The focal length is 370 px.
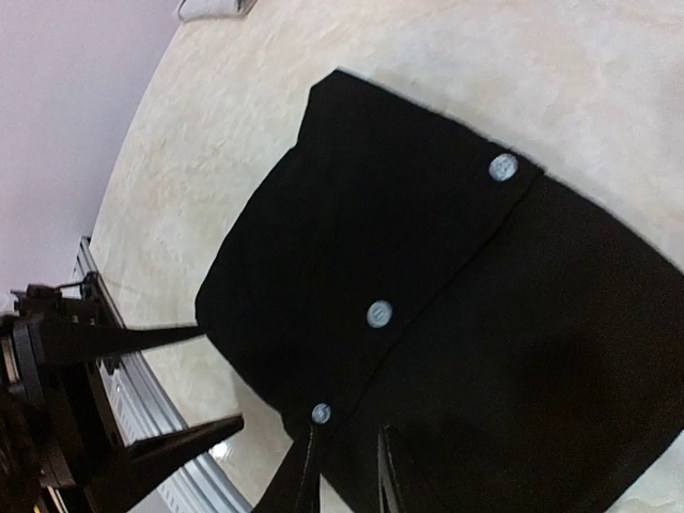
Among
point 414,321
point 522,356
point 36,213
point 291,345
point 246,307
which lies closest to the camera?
point 522,356

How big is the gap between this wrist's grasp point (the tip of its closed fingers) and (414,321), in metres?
0.087

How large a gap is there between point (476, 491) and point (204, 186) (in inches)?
13.71

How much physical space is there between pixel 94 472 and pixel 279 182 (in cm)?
20.0

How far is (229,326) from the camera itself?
247 millimetres

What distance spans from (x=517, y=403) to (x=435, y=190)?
108mm

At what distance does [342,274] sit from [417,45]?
177mm

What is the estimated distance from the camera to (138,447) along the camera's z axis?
0.473 feet

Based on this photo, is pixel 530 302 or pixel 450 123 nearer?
pixel 530 302

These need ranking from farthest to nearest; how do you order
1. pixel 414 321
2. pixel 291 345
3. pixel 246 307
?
pixel 246 307 > pixel 291 345 > pixel 414 321

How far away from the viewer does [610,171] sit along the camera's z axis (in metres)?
0.157

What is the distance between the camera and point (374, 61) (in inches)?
10.04

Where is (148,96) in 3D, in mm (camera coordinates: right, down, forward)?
(-326, -263, 508)

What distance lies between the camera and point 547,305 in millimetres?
139

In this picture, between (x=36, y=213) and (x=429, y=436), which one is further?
(x=36, y=213)

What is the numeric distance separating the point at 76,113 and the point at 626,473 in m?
0.762

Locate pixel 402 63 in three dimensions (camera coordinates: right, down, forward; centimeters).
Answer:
(4.3, -14.1, 24.1)

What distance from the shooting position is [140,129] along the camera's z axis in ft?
1.627

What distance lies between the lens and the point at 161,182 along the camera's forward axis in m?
0.413

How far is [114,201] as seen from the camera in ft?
1.668

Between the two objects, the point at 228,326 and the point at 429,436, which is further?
the point at 228,326

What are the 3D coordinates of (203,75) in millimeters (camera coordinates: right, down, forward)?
(-179, -230, 405)

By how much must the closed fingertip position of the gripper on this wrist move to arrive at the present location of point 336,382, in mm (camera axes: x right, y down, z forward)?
(-5, 17, 100)

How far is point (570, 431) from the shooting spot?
12.3 cm

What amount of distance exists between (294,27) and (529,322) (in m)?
0.339

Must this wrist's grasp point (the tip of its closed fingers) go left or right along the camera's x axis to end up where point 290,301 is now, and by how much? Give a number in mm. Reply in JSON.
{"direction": "left", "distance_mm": 33}

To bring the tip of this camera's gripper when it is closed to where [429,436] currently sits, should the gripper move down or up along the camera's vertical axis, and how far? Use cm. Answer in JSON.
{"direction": "down", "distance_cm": 3.5}
